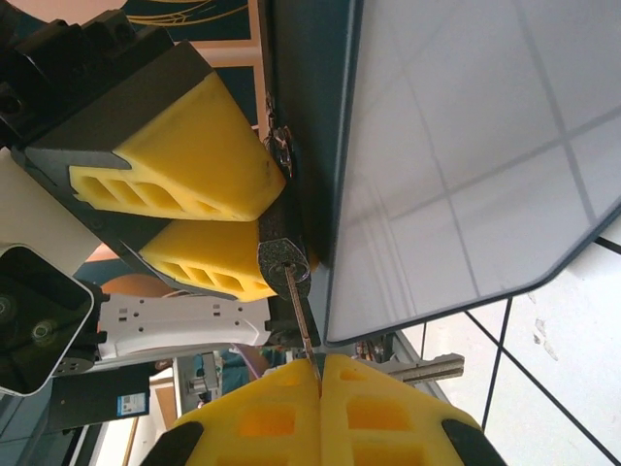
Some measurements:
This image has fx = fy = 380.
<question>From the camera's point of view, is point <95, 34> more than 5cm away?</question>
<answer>Yes.</answer>
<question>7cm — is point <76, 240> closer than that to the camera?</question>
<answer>No.</answer>
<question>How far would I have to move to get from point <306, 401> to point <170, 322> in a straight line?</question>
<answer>~42cm.</answer>
